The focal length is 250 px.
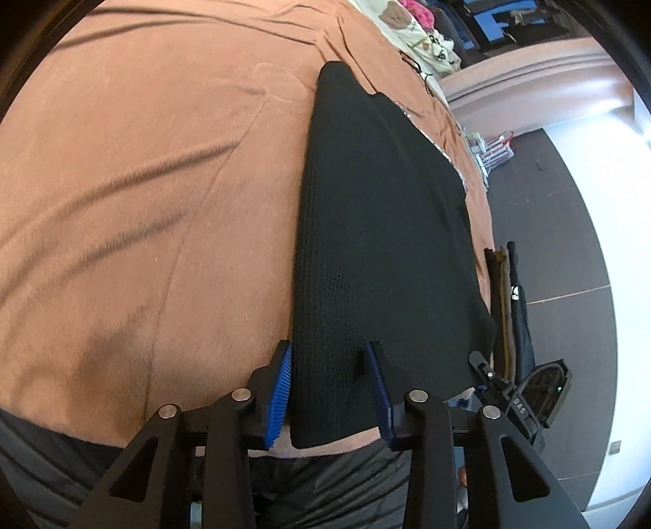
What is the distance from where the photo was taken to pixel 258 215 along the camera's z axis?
12.1cm

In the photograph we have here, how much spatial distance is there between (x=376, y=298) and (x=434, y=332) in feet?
0.260

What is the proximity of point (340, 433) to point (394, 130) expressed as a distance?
270mm

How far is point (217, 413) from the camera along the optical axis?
6.4 centimetres

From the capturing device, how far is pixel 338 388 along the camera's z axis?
119 mm

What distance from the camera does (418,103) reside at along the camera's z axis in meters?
0.449

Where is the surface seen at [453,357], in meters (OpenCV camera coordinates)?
(0.123, 0.075, 0.212)

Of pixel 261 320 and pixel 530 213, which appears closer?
pixel 261 320

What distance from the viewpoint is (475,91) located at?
3.477ft

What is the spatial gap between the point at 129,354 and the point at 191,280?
0.132 feet

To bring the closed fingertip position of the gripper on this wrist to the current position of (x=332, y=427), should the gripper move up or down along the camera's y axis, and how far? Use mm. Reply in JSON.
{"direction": "down", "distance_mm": 41}

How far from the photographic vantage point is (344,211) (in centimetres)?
14.8

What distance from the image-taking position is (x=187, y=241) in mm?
92

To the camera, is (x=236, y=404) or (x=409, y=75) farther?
(x=409, y=75)

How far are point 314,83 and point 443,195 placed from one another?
0.619 feet

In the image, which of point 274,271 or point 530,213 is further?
point 530,213

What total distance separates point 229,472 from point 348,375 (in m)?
0.089

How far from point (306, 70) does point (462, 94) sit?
1629 mm

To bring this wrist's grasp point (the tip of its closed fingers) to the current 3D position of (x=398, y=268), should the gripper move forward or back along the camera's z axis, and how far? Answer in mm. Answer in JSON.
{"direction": "forward", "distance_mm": 45}

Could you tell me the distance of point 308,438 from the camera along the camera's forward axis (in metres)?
0.105

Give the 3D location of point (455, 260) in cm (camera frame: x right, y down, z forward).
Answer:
(14.1, -2.2, 24.8)

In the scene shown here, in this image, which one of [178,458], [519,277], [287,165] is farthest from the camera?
[519,277]

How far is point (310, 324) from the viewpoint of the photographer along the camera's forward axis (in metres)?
0.118

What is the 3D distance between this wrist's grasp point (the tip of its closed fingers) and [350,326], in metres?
0.016

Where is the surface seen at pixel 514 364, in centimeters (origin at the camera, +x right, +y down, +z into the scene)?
(41.7, 18.8, 41.8)

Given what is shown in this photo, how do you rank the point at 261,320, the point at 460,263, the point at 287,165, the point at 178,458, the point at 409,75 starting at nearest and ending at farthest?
the point at 178,458, the point at 261,320, the point at 287,165, the point at 460,263, the point at 409,75

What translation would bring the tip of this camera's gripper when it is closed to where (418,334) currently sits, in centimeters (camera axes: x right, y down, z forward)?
(6.9, 0.6, 4.7)
